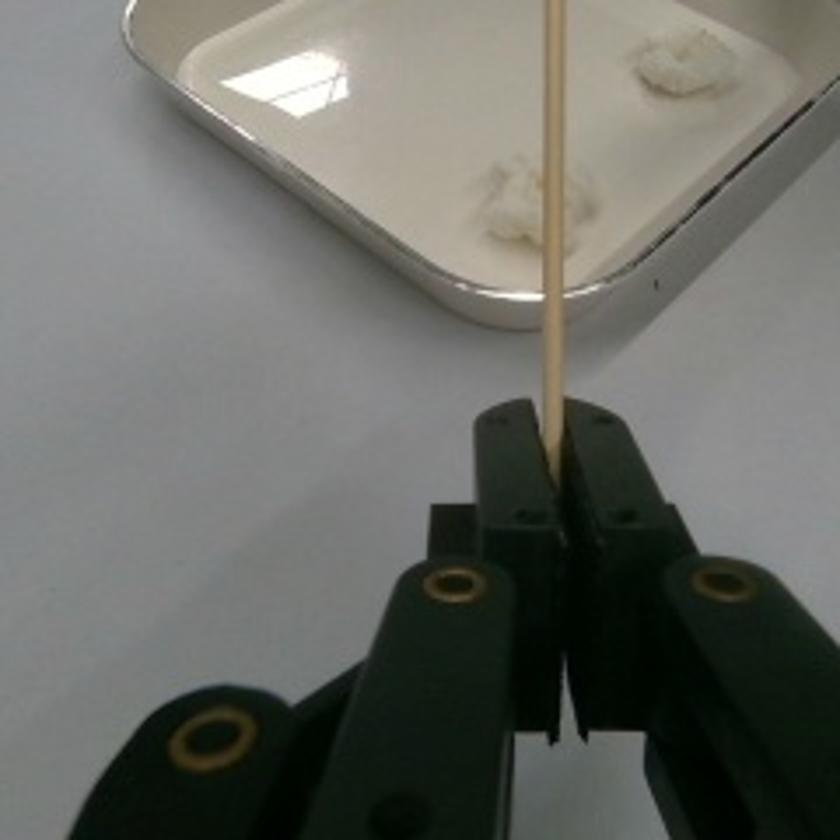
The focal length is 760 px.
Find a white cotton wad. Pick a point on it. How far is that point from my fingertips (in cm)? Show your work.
Where the fingertips would meet: at (527, 470), depth ≈ 11.4 cm
White cotton wad: at (687, 61), depth ≈ 20.1 cm
Forward = object depth - fingertip depth = 20.1 - 11.4 = 8.7 cm
Right of the fingertips ≈ 5.0 cm
Down from the fingertips ≈ -10.3 cm
Straight-line distance = √(forward² + right² + down²) = √(8.7² + 5.0² + (-10.3)²) = 14.4 cm
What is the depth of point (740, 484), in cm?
14.7
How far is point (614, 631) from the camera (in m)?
0.070
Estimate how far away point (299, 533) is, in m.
0.138
